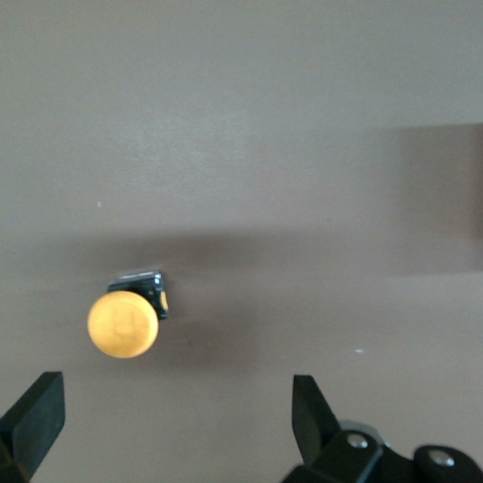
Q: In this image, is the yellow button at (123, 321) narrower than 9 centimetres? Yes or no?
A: Yes
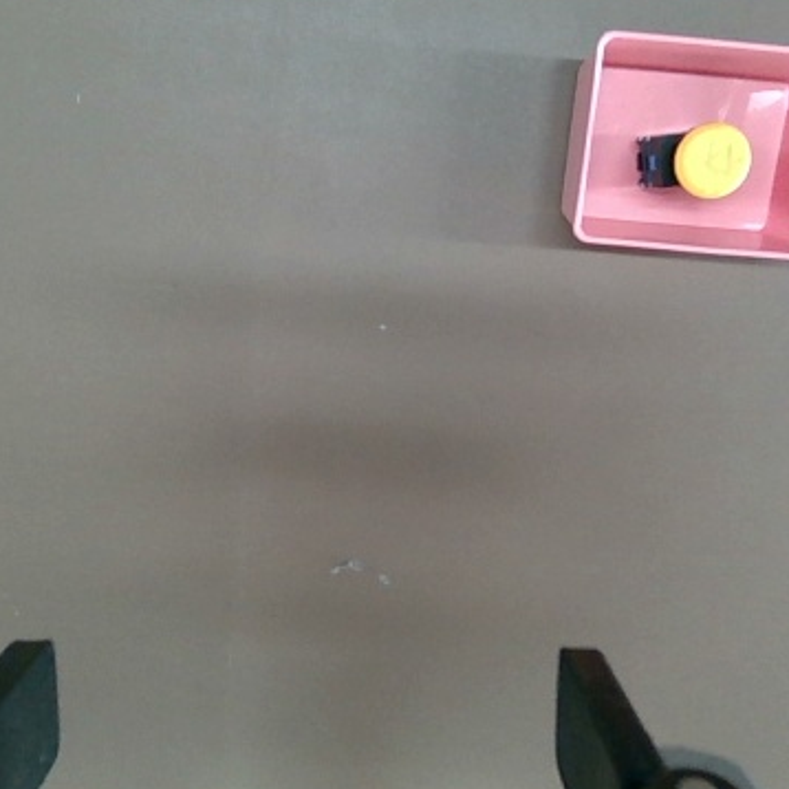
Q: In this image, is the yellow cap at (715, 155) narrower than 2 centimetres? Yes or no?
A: No
